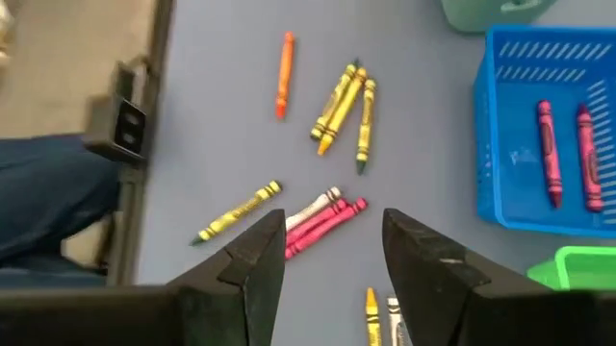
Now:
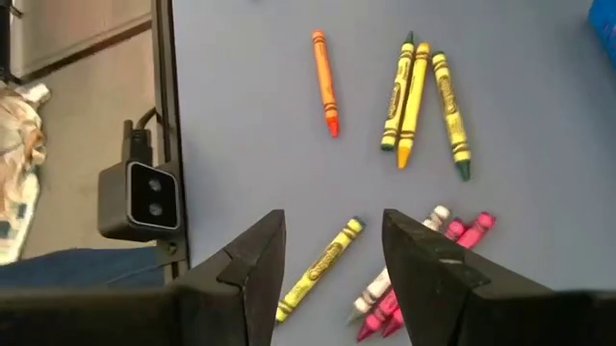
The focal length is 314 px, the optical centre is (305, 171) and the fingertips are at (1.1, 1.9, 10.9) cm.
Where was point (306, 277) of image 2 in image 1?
[231, 214]
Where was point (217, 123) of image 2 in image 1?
[194, 84]
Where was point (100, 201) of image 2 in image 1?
[89, 121]
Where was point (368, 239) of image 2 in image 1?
[282, 198]
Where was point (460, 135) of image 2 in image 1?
[365, 142]
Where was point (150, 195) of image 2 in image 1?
[128, 126]
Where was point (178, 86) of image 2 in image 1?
[169, 43]
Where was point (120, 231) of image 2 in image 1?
[100, 147]
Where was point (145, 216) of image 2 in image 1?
[121, 141]
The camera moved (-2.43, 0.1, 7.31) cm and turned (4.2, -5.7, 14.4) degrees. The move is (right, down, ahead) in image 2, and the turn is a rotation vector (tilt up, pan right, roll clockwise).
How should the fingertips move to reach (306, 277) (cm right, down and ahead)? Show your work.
Match in image 1: (231, 214)
Lens distortion: small
With the camera's turn undone = (231, 214) rotated by (-4.2, 5.7, -14.4) degrees = (278, 250)
Shift in x = 278 − 306 = -28 px
Pixels from centre = 278 − 305 = -27 px
Depth = (focal length × move right − pixels from centre × move ahead) ÷ shift = (314 × (-2.43) − (-27) × 7.31) ÷ (-28) = (-763.02 − (-197.37)) ÷ (-28) = -565.65 ÷ (-28) = 20.2 cm
Right of the camera = (x − centre x) × depth ÷ focal length = (306 − 305) × 20.2 ÷ 314 = 0.1 cm
Down from the camera = (y − centre y) × depth ÷ focal length = (277 − 171) × 20.2 ÷ 314 = 6.8 cm
Offset = (right, down, depth) − fingertips = (0.1, 6.8, 20.2) − (1.1, 1.9, 10.9) = (-1.0, 4.9, 9.3) cm
Between the fingers? no
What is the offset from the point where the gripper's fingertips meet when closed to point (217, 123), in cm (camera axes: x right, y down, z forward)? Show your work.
Match in image 1: (194, 84)
Lens distortion: small, but there's too little parallax to triangulate reliably
Estimated depth ≈ 25.5 cm
Right of the camera = (x − centre x) × depth ÷ focal length = (217 − 305) × 25.5 ÷ 314 = -7.1 cm
Down from the camera = (y − centre y) × depth ÷ focal length = (123 − 171) × 25.5 ÷ 314 = -3.9 cm
Offset = (right, down, depth) − fingertips = (-7.1, -3.9, 25.5) − (1.1, 1.9, 10.9) = (-8.2, -5.8, 14.6) cm
Between the fingers? no
